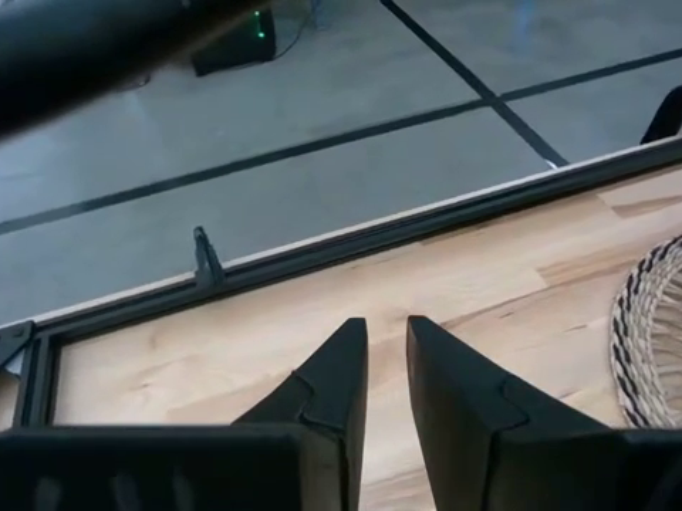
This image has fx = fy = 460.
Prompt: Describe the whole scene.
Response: A dark two-fingered gripper reaches over a light wooden tabletop edged with black rails, with part of a round woven item at the right. Beyond the table is a grey floor crossed by dark lines, with a dark object showing small green lights near the top.

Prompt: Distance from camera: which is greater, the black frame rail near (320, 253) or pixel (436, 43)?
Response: pixel (436, 43)

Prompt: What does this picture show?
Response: It shows a dark gripper above a pale wooden work surface with black rails along its edges and part of a woven black-and-cream item on the right.

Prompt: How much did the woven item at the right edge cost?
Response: The photo can't tell.

